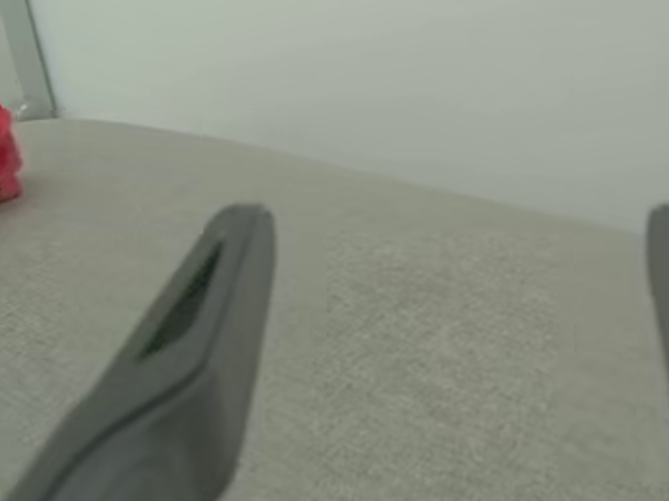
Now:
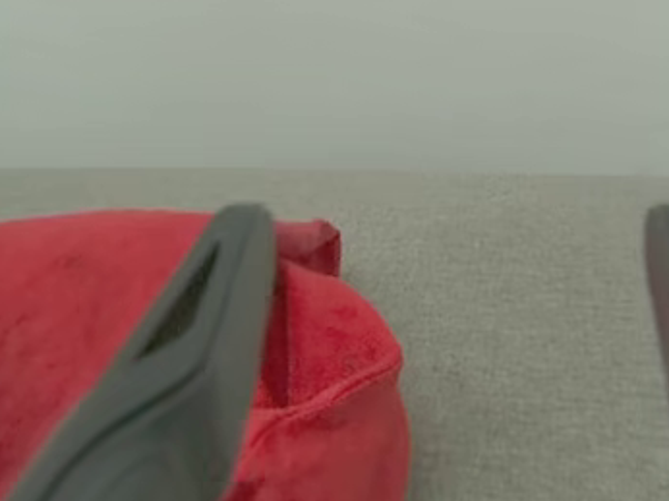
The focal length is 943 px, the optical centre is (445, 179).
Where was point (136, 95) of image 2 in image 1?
[645, 137]
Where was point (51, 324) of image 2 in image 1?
out of view
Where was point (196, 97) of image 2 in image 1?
out of view
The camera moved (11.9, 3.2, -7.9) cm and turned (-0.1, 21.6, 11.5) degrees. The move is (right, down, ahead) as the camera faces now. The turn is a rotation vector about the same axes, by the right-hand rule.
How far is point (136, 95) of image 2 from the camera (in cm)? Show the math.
In image 1: (645, 137)
Lens distortion: small
Without the rotation = (645, 137) rotated by (0.1, -21.6, -11.5) degrees = (275, 133)
Shift in x = 275 − 136 = 139 px
Pixels from centre = 275 − 445 = -170 px
Depth = (focal length × move right − pixels from centre × move ahead) ÷ shift = (943 × 11.9 − (-170) × (-7.9)) ÷ 139 = (11221.7 − 1343) ÷ 139 = 9878.7 ÷ 139 = 71.1 cm
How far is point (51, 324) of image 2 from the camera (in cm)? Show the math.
In image 1: out of view, so can't triangulate
Depth by eye ≈ 21.8 cm
